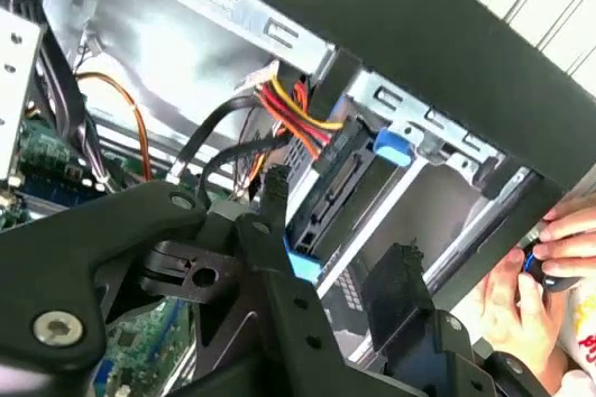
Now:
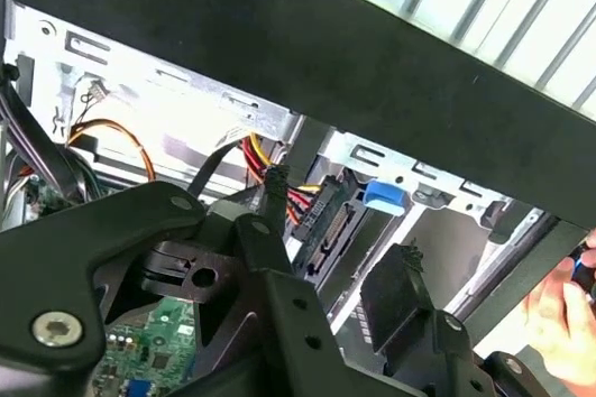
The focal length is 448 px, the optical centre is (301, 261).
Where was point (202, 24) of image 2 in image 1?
out of view
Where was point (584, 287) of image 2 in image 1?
[535, 278]
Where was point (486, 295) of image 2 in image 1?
[473, 251]
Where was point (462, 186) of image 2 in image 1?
[465, 139]
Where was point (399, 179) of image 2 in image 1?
[407, 130]
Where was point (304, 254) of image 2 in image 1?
[309, 203]
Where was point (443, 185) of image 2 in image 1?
[448, 136]
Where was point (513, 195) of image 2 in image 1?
[507, 151]
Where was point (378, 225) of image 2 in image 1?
[382, 176]
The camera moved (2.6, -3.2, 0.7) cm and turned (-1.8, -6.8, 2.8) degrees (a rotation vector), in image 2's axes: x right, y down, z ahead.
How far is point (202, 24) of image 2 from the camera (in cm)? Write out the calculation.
Same point in image 1: out of view, so can't triangulate
Depth by eye ≈ 11.9 cm
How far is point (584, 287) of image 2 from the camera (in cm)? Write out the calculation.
Same point in image 1: (535, 278)
Lens distortion: small
Without the rotation = (535, 278) rotated by (1.8, 6.8, -2.8) degrees = (608, 251)
Disparity in y = 251 - 287 = -36 px
Pixels from centre = 251 - 261 = -10 px
Depth = (focal length × move down - pixels from centre × move ahead) / disparity = (448 × (-3.2) - (-10) × 0.7) / (-36) = (-1433.6 - (-7)) / (-36) = -1426.6 / (-36) = 39.6 cm
